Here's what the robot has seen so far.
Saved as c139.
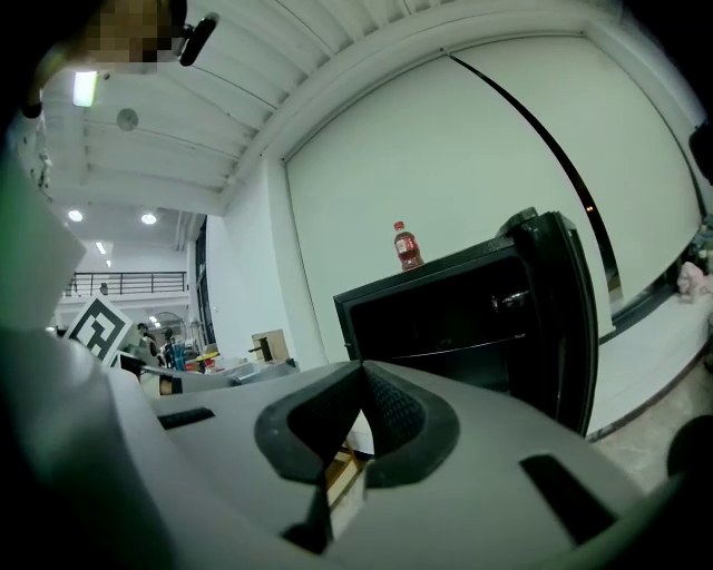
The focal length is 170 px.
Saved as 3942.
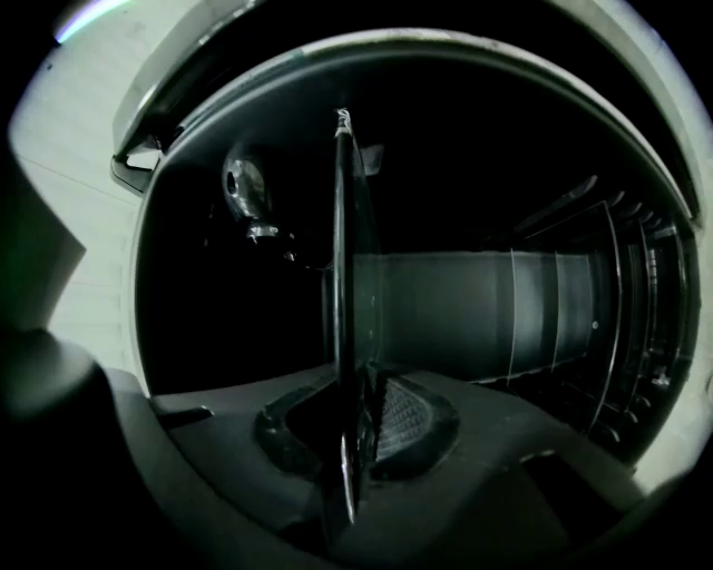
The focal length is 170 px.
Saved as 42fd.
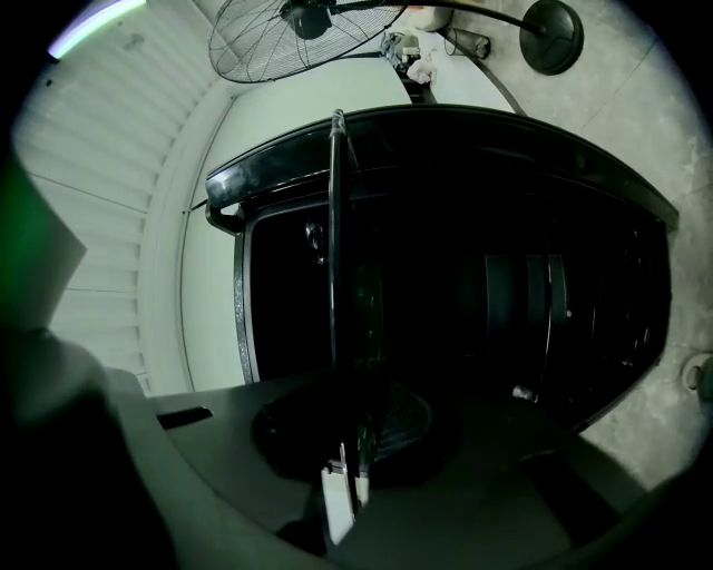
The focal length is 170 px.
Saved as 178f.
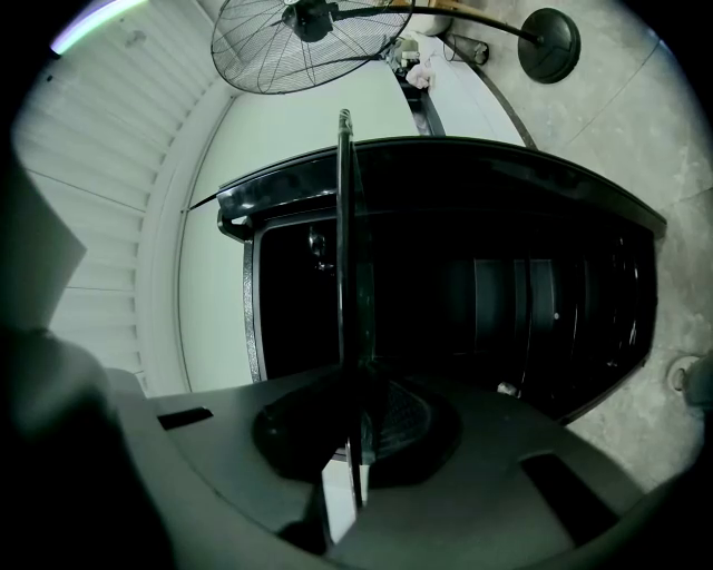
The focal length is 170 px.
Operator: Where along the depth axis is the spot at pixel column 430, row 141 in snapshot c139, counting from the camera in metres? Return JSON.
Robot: {"estimate_m": 0.728}
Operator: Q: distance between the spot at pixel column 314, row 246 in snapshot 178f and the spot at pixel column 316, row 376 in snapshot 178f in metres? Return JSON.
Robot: {"estimate_m": 0.189}
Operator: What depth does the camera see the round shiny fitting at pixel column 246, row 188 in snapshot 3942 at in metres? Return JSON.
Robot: {"estimate_m": 0.090}
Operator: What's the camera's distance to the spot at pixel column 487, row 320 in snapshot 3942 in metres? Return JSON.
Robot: {"estimate_m": 0.275}
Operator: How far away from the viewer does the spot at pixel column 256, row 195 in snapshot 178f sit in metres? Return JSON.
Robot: {"estimate_m": 0.160}
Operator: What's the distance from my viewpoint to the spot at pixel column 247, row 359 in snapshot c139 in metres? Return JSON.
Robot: {"estimate_m": 1.506}
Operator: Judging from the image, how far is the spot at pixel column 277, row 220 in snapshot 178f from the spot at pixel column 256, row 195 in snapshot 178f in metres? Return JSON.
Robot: {"estimate_m": 0.049}
